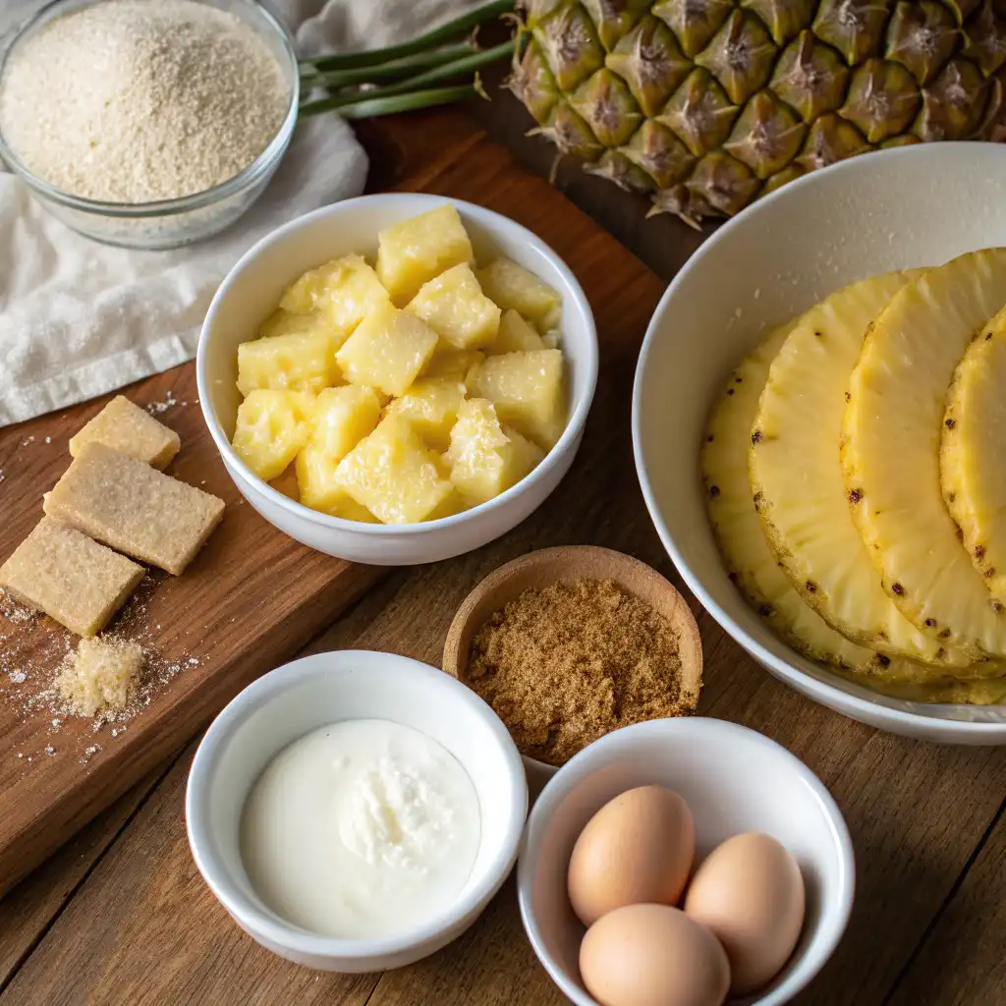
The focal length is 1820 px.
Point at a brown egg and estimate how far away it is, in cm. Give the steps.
Pixel: (750, 907)
Endpoints: (744, 834), (757, 989)
Size in the image = √((757 - 744)² + (989 - 834)²) = 156 px
Physical size ≈ 5.1 cm
Distance = focal length × physical size / size in the image = 1820 × 5.1 / 156 = 59.5 cm
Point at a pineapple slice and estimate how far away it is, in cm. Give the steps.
Pixel: (819, 475)
Endpoints: (807, 312), (852, 639)
Size in the image = √((852 - 807)² + (639 - 312)²) = 330 px
Physical size ≈ 11.6 cm
Distance = focal length × physical size / size in the image = 1820 × 11.6 / 330 = 64.0 cm
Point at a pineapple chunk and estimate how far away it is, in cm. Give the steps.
Pixel: (394, 475)
Endpoints: (357, 445), (441, 509)
Size in the image = √((441 - 357)² + (509 - 445)²) = 106 px
Physical size ≈ 3.9 cm
Distance = focal length × physical size / size in the image = 1820 × 3.9 / 106 = 67.0 cm
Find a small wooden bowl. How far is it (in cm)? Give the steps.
Pixel: (572, 570)
Endpoints: (455, 618), (684, 599)
Size in the image = √((684 - 455)² + (618 - 599)²) = 230 px
Physical size ≈ 8.6 cm
Distance = focal length × physical size / size in the image = 1820 × 8.6 / 230 = 68.1 cm
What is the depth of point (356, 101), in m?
0.789
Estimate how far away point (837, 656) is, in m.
0.652
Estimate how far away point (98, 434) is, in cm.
70.7
